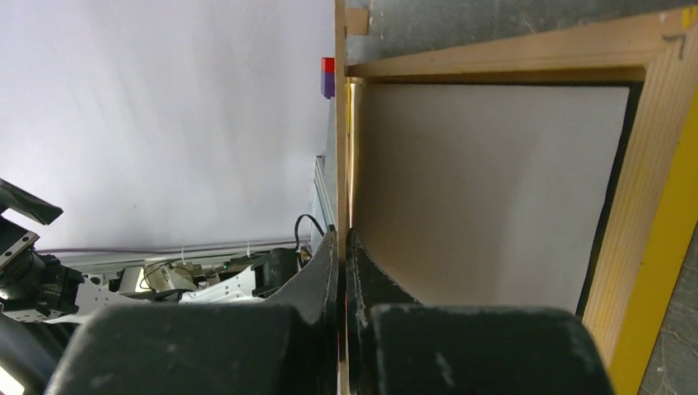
How far away does pixel column 606, row 155 sit from the point where this was shot? Give it in centimetres.
Answer:
14.3 centimetres
Is distance camera to pixel column 381, row 124 smaller than 20 centimetres?
Answer:
No
Need the farther of pixel column 303, row 140 and pixel column 596, row 218 from the camera.
Answer:
Pixel column 303, row 140
Which would the camera see as farther away: pixel column 494, row 109 or pixel column 231, row 62?
Answer:
Pixel column 231, row 62
What distance separates pixel column 453, row 19 from the camera? Give it in centimetres.
Answer:
25.2 centimetres
Find the real distance, not the image one, between pixel column 231, row 62 and pixel column 596, row 218. Give it in centimetres.
Answer:
66.6 centimetres
